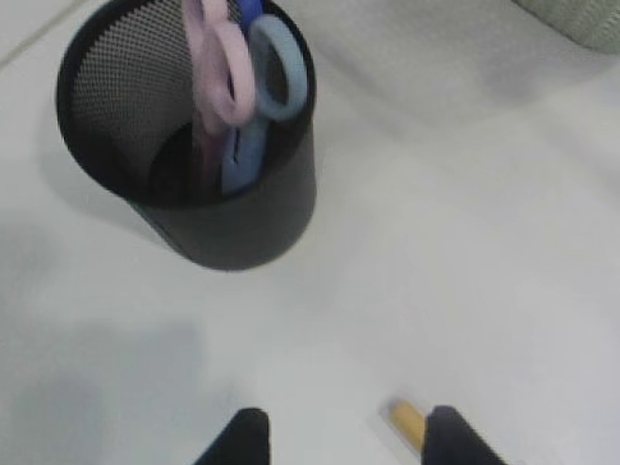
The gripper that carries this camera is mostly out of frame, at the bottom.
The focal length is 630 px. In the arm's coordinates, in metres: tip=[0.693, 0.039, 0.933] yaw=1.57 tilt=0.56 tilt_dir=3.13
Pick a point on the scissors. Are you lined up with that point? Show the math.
Scissors: at (234, 90)
Spot straight below the gripper: (340, 427)
Offset right in the image ≈ -0.035 m
Offset up in the image ≈ 0.109 m
Image right, in the arm's axes = (cos(yaw), sin(yaw)) = (cos(1.57), sin(1.57)) = (0.001, 1.000)
Image up, in the arm's axes = (-sin(yaw), cos(yaw)) = (-1.000, 0.001)
Move = offset right · image right + offset up · image up = -0.035 · (0.001, 1.000) + 0.109 · (-1.000, 0.001) = (-0.109, -0.035) m
Goal = tip + move = (0.693, 0.039) + (-0.109, -0.035) = (0.584, 0.004) m
Distance to move = √((-0.109)² + (-0.035)²) = 0.114 m
Lined up (within 0.02 m)? 0.114 ≥ 0.02, so no
